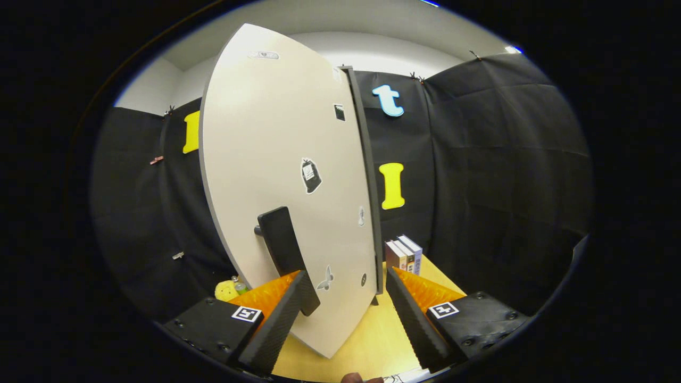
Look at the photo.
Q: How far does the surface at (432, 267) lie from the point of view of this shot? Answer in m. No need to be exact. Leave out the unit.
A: 0.70
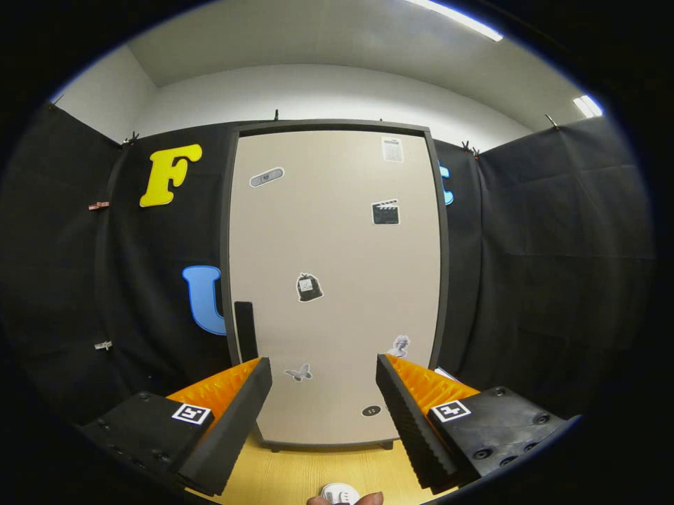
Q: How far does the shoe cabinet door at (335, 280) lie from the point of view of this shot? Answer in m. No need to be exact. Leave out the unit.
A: 0.32
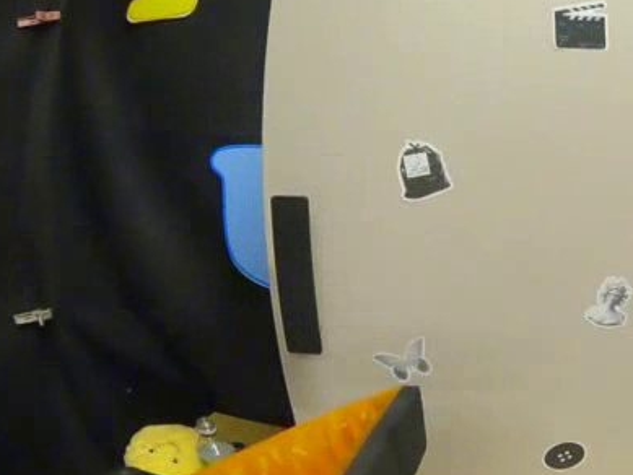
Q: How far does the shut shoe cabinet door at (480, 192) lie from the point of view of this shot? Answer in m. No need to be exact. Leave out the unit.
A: 0.37
